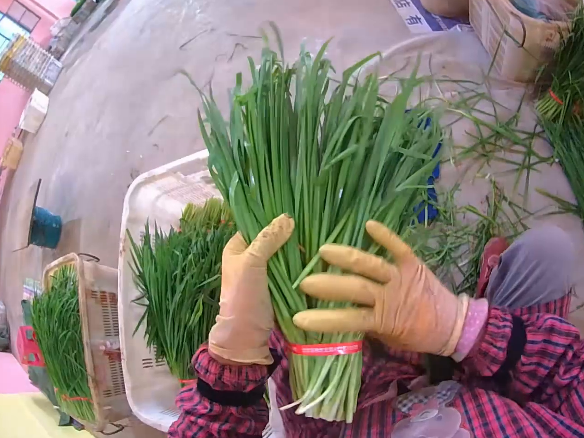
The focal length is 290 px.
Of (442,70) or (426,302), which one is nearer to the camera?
(426,302)

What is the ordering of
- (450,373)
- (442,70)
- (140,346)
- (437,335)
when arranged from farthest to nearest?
(442,70)
(140,346)
(450,373)
(437,335)

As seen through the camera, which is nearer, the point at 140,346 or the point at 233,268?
the point at 233,268

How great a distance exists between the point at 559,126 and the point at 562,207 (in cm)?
27.2

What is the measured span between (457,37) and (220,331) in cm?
124.5

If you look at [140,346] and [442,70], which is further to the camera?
[442,70]

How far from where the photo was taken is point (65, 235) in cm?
149.3

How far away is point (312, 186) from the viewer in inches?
10.87

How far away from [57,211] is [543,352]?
2.633m

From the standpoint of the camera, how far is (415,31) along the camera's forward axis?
2.979 ft

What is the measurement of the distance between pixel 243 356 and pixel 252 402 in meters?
0.071

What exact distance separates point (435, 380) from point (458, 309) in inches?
5.95

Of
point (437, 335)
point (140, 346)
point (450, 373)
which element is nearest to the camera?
point (437, 335)

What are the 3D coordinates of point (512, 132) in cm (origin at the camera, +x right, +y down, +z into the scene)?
(69.1, -27.5, 66.6)

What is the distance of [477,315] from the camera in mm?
223

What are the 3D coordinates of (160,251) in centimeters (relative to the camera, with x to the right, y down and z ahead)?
(-34.6, 8.4, 68.9)

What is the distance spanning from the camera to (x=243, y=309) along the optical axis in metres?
0.240

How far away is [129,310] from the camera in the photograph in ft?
2.094

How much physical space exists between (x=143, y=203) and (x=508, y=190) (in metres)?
1.055

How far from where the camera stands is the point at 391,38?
937 millimetres

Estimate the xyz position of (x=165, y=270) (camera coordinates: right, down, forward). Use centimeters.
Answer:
(-32.1, 13.0, 66.3)

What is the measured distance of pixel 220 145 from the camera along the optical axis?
0.314 m

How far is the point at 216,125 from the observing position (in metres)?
0.323
